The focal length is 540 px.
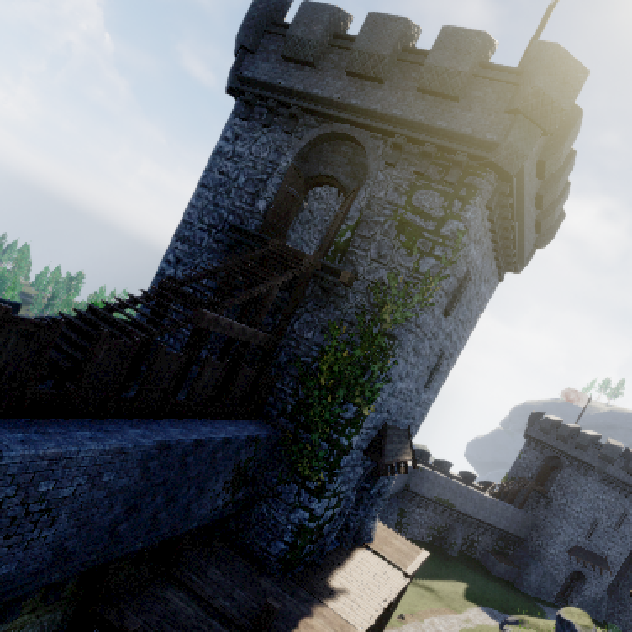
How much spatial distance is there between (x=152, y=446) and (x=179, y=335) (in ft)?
32.2

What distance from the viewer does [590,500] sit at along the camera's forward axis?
54794 mm

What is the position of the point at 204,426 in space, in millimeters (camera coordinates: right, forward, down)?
(-2821, 13082, 2792)

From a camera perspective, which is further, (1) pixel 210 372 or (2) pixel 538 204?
(2) pixel 538 204

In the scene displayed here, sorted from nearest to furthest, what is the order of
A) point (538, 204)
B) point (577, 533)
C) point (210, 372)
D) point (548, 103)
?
point (210, 372), point (548, 103), point (538, 204), point (577, 533)

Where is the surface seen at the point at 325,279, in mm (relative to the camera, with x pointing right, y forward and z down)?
(236, 17458, -1065)

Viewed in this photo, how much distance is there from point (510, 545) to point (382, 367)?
5005 centimetres

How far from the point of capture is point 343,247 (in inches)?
696

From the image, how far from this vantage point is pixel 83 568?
968 cm

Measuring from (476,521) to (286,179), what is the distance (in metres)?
47.2

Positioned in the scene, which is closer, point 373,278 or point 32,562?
point 32,562

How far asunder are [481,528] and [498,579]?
16.3ft

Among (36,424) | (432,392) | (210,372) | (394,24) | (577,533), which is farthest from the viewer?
(577,533)

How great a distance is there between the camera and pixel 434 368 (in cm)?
2165

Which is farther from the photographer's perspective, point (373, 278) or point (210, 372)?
point (373, 278)

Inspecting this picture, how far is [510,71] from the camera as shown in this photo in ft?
55.2

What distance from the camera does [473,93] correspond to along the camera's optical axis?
17029mm

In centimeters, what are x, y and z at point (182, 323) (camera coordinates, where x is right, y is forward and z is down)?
(-307, 1211, 20)

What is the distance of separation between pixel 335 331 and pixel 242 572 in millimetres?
7864

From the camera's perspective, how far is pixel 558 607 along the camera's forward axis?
54249 millimetres

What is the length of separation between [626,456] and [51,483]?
5955 cm

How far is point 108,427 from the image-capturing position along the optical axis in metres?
9.49

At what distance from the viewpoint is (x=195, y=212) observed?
20308 mm
